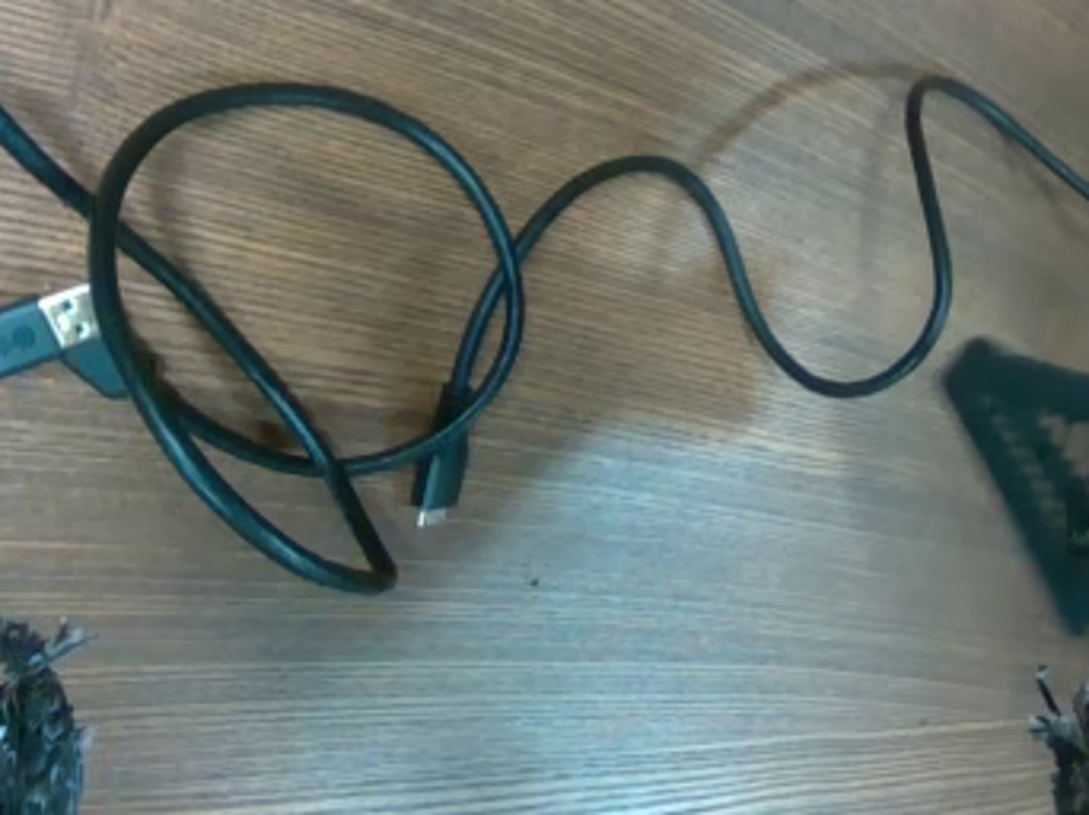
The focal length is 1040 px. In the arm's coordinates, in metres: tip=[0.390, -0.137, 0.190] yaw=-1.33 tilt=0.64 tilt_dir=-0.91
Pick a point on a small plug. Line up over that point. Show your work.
Small plug: at (437, 479)
Spot straight below the gripper: (141, 381)
Gap right in the picture ~ 0.086 m
Gap up in the picture ~ -0.043 m
Picture right, in the arm's axes = (cos(yaw), sin(yaw)) = (cos(-1.33), sin(-1.33)) = (0.238, -0.971)
Picture up, in the arm's axes = (-sin(yaw), cos(yaw)) = (0.971, 0.238)
Move = gap right * picture right + gap up * picture up = 0.086 * (0.238, -0.971) + (-0.043) * (0.971, 0.238) = (-0.021, -0.094) m
New position = tip + move = (0.390, -0.137) + (-0.021, -0.094) = (0.369, -0.231) m
Distance to move = sqrt((-0.021)**2 + (-0.094)**2) = 0.096 m
Lined up before the move (within 0.02 m)? 0.096 >= 0.02, so no
